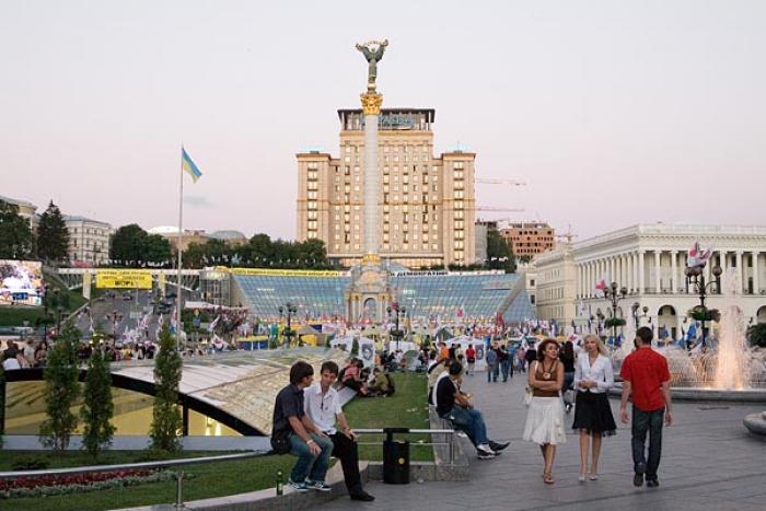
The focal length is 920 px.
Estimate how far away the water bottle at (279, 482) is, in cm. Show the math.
Edges: (279, 470), (279, 495)
Actual size ≈ 25.1 cm
Apparent size = 495 − 470 = 25 px
Depth = focal length × actual size / apparent size = 920 × 25.1 / 25 = 923.7 cm
